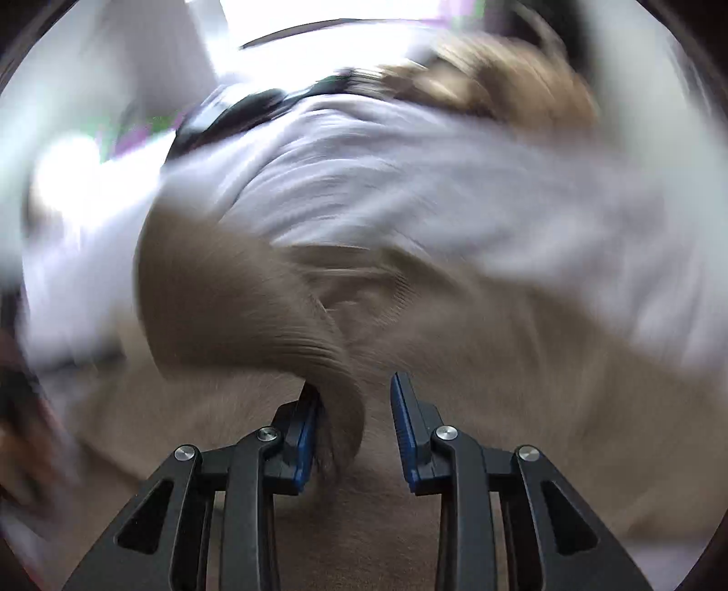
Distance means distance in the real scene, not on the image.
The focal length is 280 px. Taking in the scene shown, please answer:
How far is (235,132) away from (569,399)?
2.451 ft

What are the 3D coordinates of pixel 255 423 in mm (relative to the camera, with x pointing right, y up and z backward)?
(-62, -68, -152)

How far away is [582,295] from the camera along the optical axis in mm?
160

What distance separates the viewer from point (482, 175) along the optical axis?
0.782ft

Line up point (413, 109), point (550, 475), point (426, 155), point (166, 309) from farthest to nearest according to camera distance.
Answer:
1. point (413, 109)
2. point (426, 155)
3. point (166, 309)
4. point (550, 475)

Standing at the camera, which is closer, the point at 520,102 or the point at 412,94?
the point at 520,102

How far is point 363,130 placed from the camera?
1.149ft

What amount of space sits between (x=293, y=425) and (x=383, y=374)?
8.7 cm

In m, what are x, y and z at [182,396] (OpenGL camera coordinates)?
(-0.125, -0.061, -0.165)

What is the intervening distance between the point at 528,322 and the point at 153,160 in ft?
3.345

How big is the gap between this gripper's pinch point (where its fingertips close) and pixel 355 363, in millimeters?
42

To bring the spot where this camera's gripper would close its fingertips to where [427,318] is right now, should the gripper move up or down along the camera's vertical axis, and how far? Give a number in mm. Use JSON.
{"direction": "up", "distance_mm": 32}

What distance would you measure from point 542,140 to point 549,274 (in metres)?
0.276

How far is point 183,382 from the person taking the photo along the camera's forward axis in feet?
0.561

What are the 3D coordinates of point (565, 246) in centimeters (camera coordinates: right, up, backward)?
(17.4, 5.4, -18.3)

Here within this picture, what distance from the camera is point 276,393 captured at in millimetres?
164

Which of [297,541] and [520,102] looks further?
[520,102]

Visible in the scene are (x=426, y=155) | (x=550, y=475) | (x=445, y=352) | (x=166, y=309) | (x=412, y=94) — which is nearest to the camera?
(x=550, y=475)

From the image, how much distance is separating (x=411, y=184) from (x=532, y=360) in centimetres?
19.3

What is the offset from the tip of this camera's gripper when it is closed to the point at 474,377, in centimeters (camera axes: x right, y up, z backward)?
(6.6, -0.2, -2.0)

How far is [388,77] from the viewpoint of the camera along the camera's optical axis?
1.801ft

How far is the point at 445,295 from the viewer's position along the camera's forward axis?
0.181 m

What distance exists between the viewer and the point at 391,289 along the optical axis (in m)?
0.194

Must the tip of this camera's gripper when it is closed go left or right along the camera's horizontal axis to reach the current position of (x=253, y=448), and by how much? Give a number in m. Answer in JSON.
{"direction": "left", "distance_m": 0.031}

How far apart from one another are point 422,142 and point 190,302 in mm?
346

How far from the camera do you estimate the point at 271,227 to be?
0.261 m

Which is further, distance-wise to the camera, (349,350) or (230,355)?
(349,350)
